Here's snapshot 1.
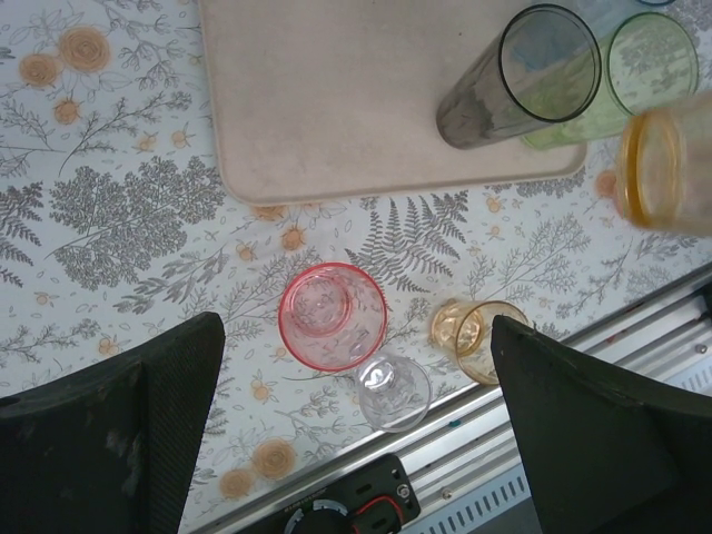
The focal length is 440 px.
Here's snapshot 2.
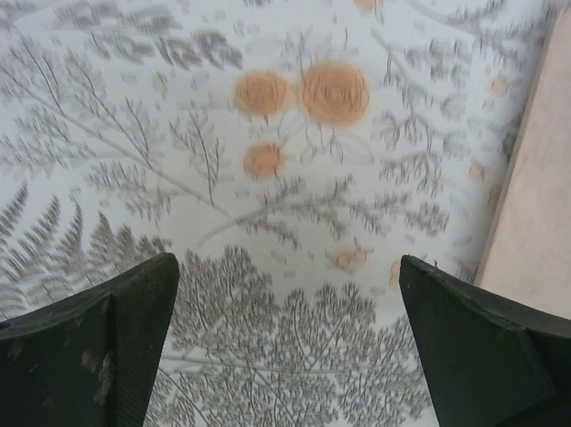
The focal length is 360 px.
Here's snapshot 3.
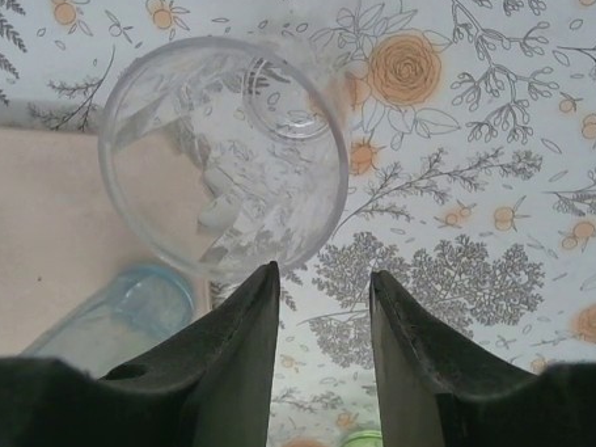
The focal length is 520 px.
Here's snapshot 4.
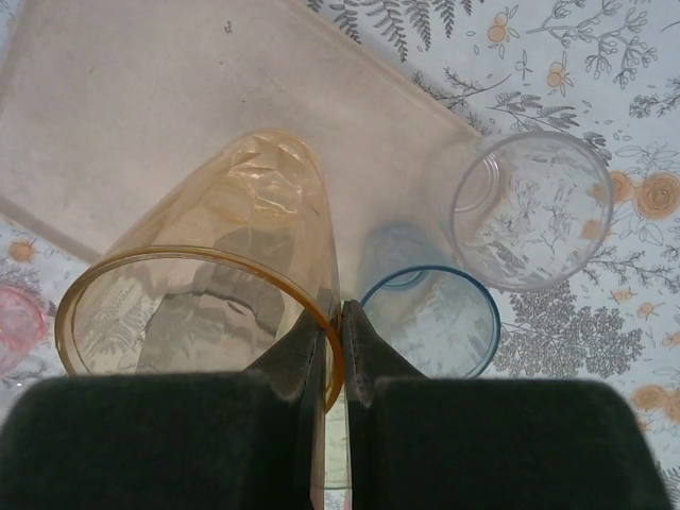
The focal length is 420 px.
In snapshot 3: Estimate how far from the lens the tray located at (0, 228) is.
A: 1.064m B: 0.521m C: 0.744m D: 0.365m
D
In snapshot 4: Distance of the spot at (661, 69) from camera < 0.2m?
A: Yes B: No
B
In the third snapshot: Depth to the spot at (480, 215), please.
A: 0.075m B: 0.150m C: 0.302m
C
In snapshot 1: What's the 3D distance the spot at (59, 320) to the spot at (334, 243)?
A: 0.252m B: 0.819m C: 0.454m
A
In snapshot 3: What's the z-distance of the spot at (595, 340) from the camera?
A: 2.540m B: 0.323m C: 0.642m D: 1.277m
B
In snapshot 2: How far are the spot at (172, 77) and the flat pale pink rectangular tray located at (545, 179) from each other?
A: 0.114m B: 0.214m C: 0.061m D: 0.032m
B
